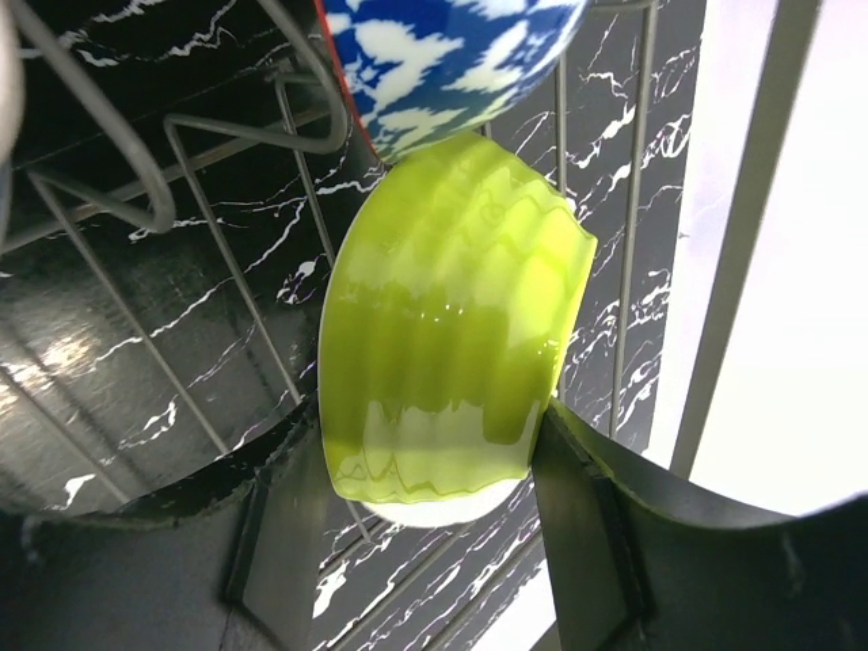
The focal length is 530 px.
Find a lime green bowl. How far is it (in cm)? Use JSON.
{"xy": [456, 285], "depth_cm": 11.1}
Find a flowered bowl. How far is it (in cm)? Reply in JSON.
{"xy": [431, 68], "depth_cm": 8.0}
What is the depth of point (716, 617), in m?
0.053
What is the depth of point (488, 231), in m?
0.116
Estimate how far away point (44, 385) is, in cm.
15.3
